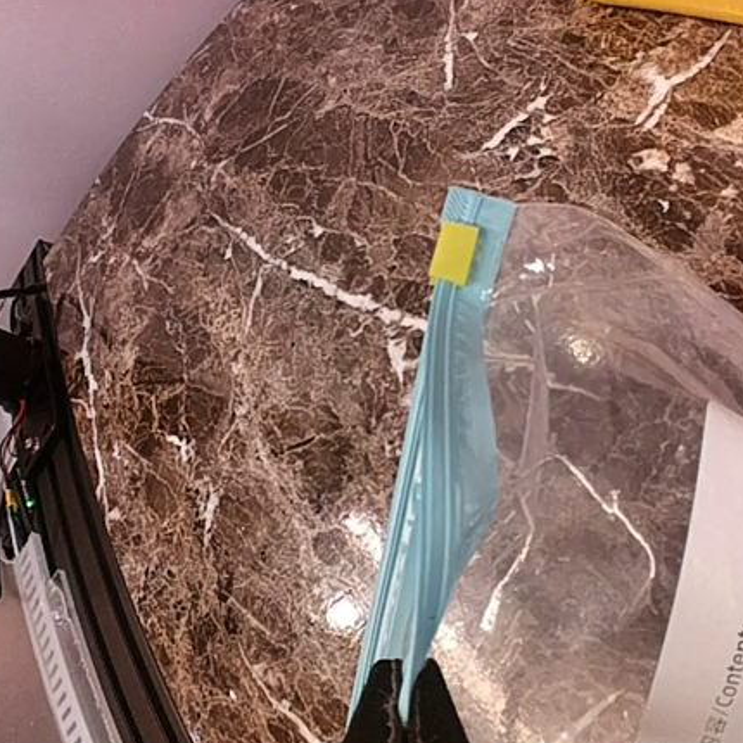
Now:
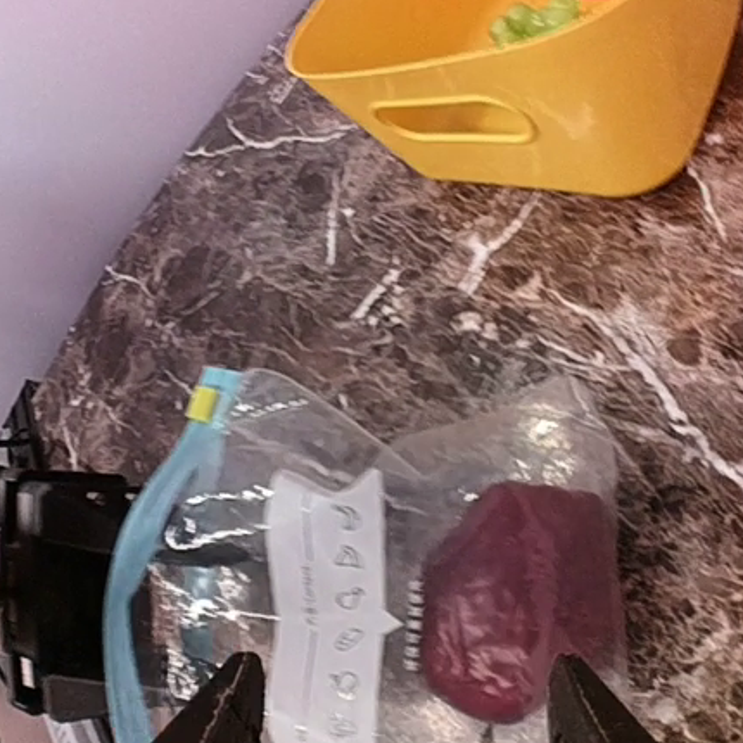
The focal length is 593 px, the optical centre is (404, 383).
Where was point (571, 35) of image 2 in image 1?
out of view
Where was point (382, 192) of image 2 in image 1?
[517, 16]
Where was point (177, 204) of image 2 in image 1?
[236, 42]
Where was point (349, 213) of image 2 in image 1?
[473, 36]
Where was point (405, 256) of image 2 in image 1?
[554, 82]
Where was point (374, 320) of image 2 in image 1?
[513, 151]
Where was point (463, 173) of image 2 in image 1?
out of view
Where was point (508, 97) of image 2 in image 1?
out of view
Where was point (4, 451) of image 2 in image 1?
[7, 319]
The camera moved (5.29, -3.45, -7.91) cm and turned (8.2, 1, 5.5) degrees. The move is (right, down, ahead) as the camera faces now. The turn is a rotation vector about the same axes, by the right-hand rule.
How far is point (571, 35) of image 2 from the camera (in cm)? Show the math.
Same point in image 1: out of view, so can't triangulate
Estimated depth ≈ 17.0 cm
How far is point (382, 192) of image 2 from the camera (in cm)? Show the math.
Same point in image 1: (517, 16)
Lens distortion: too large to triangulate
Estimated depth ≈ 37.9 cm
